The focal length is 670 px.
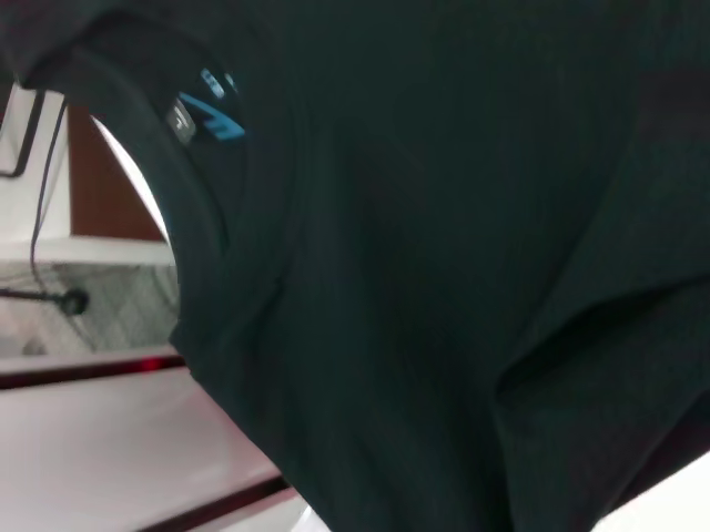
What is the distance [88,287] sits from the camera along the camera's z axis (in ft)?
3.82

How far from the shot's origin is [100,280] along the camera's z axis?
1150 mm

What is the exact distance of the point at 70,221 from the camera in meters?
0.67

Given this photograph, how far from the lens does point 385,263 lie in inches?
9.33
